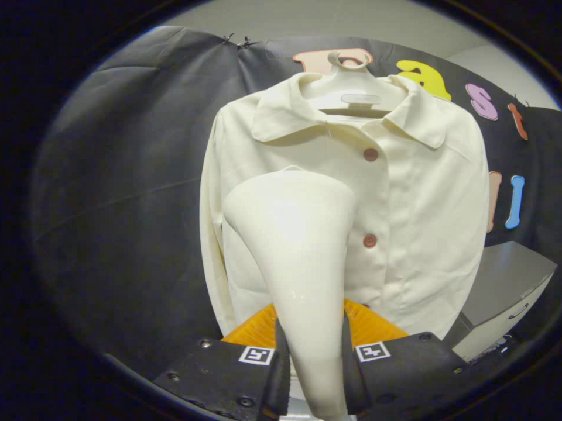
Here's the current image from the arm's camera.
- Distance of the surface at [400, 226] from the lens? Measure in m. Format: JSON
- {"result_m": 0.176}
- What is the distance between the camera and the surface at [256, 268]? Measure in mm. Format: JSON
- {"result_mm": 222}
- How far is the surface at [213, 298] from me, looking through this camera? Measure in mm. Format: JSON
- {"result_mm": 269}
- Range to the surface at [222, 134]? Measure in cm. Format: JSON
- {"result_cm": 23.6}
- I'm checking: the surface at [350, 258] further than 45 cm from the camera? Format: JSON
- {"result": false}
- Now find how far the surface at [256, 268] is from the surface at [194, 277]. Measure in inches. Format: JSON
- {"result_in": 9.9}
